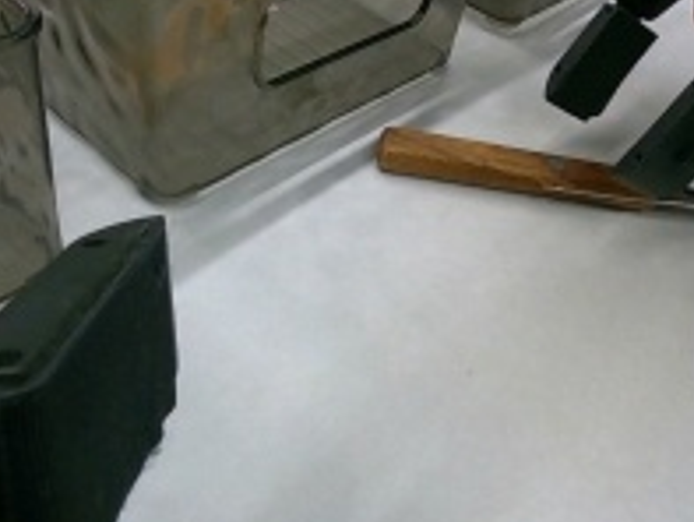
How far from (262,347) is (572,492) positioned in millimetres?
87

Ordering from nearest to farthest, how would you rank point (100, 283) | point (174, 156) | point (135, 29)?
1. point (100, 283)
2. point (135, 29)
3. point (174, 156)

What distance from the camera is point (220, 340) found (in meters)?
0.207

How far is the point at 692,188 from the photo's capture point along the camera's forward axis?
10.93 inches

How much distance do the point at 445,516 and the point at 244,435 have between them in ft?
0.169

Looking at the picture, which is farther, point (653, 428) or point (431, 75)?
point (431, 75)

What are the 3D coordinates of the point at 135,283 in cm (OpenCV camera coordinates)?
(-2.4, 0.2, 8.9)

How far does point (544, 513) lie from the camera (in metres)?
0.187

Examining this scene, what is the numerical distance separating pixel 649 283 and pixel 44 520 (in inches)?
8.51

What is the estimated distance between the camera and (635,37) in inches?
10.28

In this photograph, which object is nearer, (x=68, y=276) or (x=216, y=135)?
(x=68, y=276)

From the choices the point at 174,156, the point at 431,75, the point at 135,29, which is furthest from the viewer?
the point at 431,75

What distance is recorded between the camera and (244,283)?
0.222 metres

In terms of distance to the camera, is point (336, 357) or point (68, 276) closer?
point (68, 276)

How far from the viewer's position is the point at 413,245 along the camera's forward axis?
9.55 inches

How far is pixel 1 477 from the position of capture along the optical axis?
0.226 feet

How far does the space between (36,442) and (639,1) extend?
0.251 meters

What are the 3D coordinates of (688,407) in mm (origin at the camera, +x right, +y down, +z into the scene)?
(97, 41, 215)

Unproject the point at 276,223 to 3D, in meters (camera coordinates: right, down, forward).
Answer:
(-0.022, -0.012, 0.240)

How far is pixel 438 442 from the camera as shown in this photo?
196mm

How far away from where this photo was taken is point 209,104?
0.219 meters

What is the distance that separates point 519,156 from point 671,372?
0.088 metres

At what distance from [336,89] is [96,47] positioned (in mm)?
83
